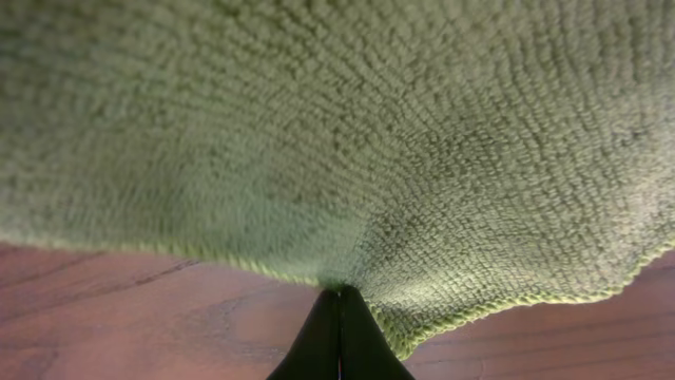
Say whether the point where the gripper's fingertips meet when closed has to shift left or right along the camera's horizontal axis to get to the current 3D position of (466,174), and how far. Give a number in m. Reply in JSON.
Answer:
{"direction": "right", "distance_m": 0.029}

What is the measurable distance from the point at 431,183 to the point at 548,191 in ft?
0.084

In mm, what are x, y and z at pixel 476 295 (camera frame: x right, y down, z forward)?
(40, 30, 96)

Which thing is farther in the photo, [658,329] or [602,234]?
[658,329]

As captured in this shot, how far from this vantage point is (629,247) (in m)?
0.082

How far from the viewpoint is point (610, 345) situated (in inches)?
4.48

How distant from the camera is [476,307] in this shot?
0.322 ft

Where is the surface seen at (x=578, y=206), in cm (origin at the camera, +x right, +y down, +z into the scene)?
(5.5, 0.4, 7.7)

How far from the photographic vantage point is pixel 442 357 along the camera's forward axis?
4.65 inches

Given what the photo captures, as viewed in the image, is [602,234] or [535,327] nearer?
[602,234]

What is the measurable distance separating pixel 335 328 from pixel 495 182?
0.153ft

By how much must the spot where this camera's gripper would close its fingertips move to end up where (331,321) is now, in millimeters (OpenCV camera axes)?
(0, -6, -21)

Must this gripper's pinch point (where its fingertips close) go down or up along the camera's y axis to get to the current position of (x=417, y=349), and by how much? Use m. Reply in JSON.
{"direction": "down", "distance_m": 0.020}

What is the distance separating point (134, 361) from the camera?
0.119m

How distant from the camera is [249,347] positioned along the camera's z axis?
0.113 metres

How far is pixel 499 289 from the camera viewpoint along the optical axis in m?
0.094

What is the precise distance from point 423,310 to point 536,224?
4.0 cm

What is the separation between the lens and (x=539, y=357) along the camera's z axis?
0.118 metres

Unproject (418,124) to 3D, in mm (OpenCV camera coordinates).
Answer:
(17, -13, 68)

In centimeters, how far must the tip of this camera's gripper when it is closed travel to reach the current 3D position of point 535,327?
6.6

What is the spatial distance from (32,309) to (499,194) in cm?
13.3

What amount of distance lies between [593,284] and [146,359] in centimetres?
14.0

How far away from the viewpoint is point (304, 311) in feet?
0.331

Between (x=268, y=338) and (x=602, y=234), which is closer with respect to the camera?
(x=602, y=234)
